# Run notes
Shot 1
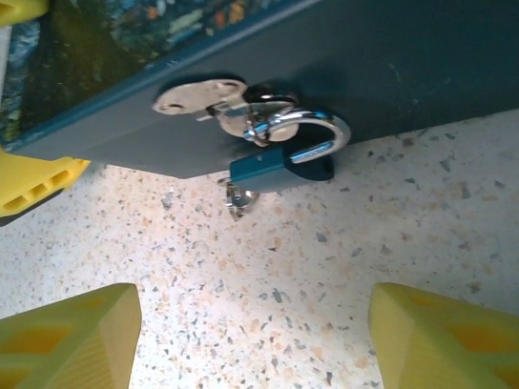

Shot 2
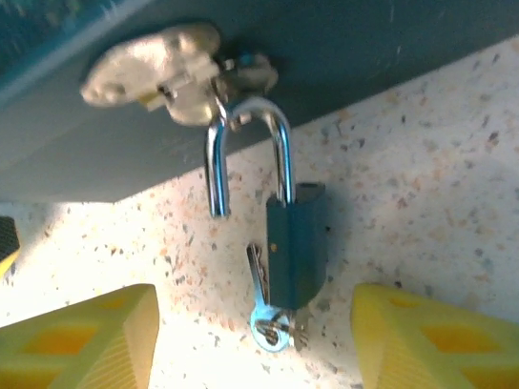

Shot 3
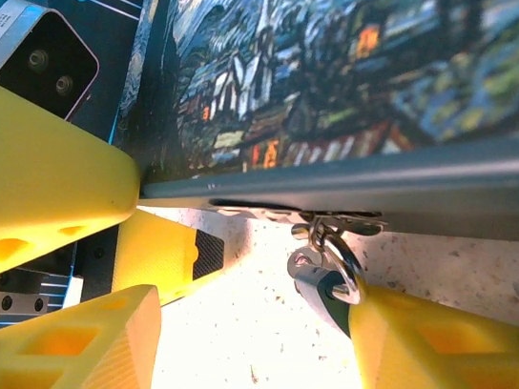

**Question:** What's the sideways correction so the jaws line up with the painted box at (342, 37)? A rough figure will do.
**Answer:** 1 cm to the right.

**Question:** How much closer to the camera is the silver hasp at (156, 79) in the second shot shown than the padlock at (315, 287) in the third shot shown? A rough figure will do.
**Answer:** 4 cm.

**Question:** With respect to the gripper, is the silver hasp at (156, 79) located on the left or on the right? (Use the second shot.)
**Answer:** Left.

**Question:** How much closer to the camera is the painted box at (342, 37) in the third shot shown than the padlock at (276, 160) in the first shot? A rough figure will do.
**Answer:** 7 cm.

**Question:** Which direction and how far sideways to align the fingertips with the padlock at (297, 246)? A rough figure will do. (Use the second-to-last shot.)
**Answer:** 1 cm to the right.

